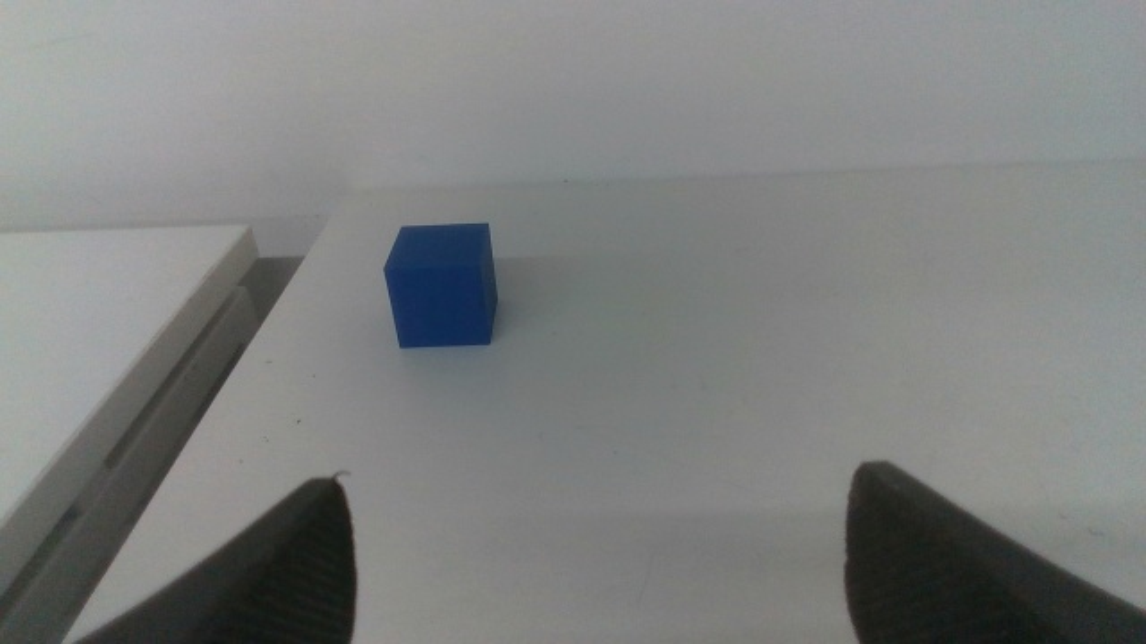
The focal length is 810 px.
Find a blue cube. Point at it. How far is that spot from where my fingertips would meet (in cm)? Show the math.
Where the fingertips would meet: at (599, 533), depth ≈ 11.9 cm
Blue cube: at (441, 285), depth ≈ 41.1 cm
Forward = object depth - fingertip depth = 41.1 - 11.9 = 29.2 cm
Right of the fingertips ≈ -7.0 cm
Down from the fingertips ≈ -5.0 cm
Distance = √(forward² + right² + down²) = √(29.2² + (-7.0)² + (-5.0)²) = 30.4 cm
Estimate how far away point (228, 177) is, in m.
0.623
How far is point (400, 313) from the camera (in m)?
0.422
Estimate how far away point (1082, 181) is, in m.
0.575
